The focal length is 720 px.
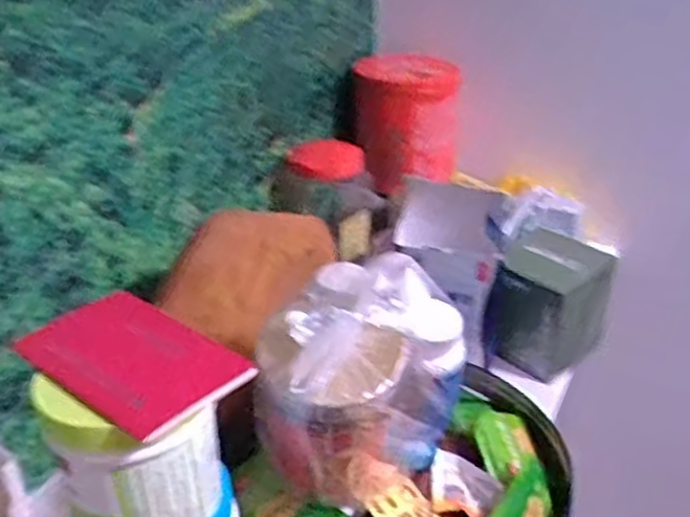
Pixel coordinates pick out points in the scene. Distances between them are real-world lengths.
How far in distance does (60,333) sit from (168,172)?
329 mm

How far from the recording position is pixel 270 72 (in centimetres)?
84.8

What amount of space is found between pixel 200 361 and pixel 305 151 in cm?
48.4

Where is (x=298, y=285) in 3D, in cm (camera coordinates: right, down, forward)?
(-4.4, 2.6, 69.0)

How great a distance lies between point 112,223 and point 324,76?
0.400 metres

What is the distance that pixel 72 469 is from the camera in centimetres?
40.5

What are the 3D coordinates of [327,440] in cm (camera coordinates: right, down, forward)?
(-1.1, 11.7, 46.5)

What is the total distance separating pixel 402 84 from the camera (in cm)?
95.6

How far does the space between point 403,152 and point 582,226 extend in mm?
264

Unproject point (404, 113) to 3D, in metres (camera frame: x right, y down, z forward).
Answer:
(0.081, -0.198, 0.979)

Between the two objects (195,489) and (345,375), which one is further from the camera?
(345,375)

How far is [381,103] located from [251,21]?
0.804 feet

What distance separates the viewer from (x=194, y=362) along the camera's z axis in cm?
42.2

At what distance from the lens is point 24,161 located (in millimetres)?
580

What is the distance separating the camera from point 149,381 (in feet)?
1.331

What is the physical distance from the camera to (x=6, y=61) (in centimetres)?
54.7

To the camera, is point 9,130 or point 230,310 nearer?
point 9,130

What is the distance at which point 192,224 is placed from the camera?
30.88 inches

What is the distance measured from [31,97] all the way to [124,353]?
0.872ft

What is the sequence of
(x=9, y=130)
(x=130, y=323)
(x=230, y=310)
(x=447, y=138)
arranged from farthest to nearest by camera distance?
(x=447, y=138) → (x=230, y=310) → (x=9, y=130) → (x=130, y=323)

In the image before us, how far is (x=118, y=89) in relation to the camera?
65.5 centimetres

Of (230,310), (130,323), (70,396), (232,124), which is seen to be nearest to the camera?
(70,396)
